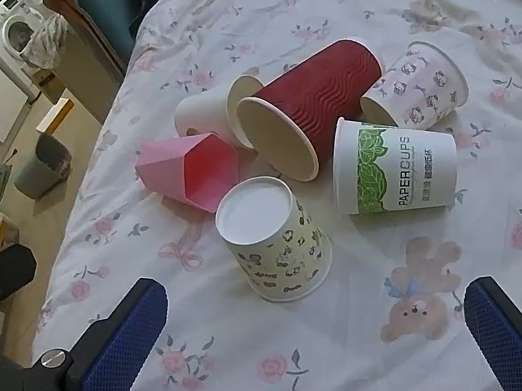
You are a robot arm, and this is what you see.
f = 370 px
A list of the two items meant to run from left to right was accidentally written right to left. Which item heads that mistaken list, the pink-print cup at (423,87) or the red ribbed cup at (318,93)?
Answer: The pink-print cup.
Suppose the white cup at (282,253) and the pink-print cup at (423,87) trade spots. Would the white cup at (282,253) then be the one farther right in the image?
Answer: Yes.
